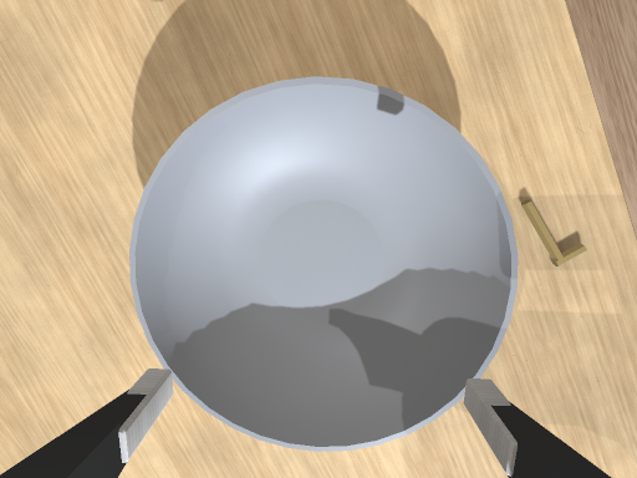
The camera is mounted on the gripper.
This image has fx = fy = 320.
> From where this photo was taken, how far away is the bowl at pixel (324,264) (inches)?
7.8 inches
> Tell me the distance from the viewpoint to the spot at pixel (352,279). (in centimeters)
19.9 centimeters
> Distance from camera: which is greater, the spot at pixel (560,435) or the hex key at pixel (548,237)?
the spot at pixel (560,435)
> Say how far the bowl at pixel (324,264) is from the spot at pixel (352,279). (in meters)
0.020 meters
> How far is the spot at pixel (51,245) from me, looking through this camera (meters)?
0.211 meters
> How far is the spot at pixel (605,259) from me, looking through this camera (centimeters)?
19.1 centimeters
